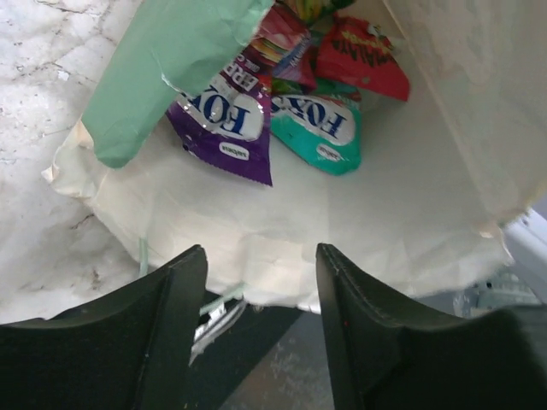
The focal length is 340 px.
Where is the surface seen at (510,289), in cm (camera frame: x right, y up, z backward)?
(42.0, -14.4, -59.5)

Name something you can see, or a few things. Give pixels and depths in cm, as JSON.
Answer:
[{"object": "purple packet", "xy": [226, 128], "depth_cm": 23.6}]

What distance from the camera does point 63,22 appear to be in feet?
0.714

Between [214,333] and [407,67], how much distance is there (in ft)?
0.941

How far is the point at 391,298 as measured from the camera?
8.5cm

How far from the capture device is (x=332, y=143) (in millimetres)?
290

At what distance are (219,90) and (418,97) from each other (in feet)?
0.557

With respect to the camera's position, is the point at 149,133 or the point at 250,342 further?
the point at 250,342

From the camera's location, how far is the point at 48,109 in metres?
0.210

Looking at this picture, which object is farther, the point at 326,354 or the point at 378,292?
the point at 326,354

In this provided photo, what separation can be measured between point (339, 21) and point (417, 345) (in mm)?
318

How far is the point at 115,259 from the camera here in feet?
0.768

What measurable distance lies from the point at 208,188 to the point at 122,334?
0.180 metres

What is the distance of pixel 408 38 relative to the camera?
0.957ft

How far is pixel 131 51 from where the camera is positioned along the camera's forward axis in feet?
0.414

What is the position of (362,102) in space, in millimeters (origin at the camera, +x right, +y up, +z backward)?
(83, 103, -320)

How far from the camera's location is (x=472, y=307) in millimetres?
662

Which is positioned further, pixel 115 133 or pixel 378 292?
pixel 115 133
